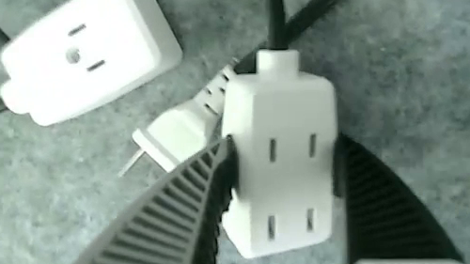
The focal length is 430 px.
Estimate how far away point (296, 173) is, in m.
0.11
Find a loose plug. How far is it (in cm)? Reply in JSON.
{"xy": [177, 132], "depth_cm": 12.6}
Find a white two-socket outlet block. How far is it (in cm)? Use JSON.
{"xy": [275, 187], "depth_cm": 10.7}
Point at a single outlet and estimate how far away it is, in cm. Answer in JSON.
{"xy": [83, 59], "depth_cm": 12.1}
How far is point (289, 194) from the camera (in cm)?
10.8
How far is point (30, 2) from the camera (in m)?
0.14
